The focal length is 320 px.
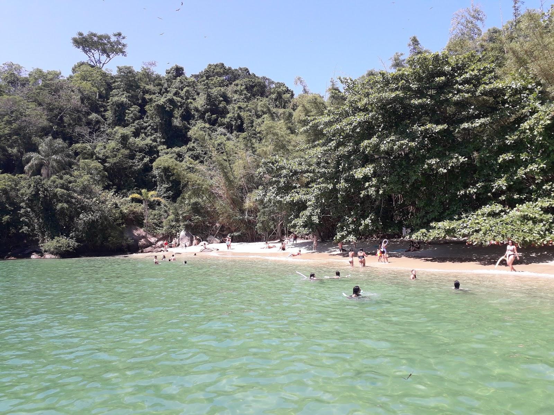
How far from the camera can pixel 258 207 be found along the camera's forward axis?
3128 cm

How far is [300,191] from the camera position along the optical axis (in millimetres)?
22984

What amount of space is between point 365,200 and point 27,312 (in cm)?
1766

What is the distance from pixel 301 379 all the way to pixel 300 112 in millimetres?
27615

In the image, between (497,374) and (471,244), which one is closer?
(497,374)

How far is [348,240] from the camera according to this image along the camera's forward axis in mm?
22484

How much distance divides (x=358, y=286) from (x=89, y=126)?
50993 millimetres

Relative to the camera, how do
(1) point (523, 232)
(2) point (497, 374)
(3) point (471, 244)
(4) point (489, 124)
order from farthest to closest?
(3) point (471, 244), (4) point (489, 124), (1) point (523, 232), (2) point (497, 374)

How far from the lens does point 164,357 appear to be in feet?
20.3

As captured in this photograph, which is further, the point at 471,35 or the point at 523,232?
the point at 471,35

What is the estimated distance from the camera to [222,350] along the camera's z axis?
6402mm

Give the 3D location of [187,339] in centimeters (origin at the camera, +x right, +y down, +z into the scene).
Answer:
(-198, 291, 716)

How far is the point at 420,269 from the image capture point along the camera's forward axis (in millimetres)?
15508

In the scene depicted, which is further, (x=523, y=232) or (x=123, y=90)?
(x=123, y=90)

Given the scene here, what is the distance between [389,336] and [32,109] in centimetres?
5122

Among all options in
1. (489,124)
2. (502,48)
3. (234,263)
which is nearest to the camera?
(489,124)

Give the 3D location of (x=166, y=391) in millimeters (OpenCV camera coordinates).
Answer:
(-1681, 2805, 4945)

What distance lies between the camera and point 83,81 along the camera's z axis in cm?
5172

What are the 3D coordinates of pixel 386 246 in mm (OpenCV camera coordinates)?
(7450, 2640, 21984)

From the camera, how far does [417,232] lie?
16688mm

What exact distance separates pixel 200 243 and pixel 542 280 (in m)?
28.4

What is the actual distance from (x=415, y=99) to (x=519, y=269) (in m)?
9.73

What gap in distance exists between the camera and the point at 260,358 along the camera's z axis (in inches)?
237
